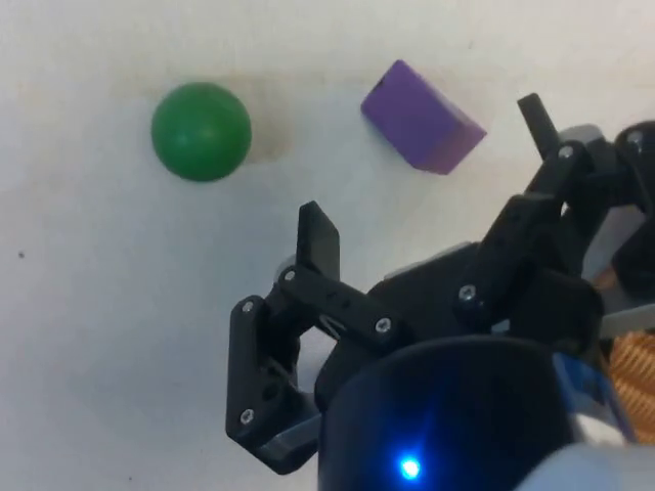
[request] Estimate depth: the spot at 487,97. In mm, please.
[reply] It's 297 mm away.
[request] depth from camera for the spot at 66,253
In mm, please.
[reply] 336 mm or so.
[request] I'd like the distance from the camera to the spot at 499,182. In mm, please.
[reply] It's roughly 321 mm from the lens.
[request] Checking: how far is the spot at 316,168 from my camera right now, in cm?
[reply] It's 31.3 cm away.
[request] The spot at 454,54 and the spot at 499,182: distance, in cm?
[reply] I'd say 7.1 cm.
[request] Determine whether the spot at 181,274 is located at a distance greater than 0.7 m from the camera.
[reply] No
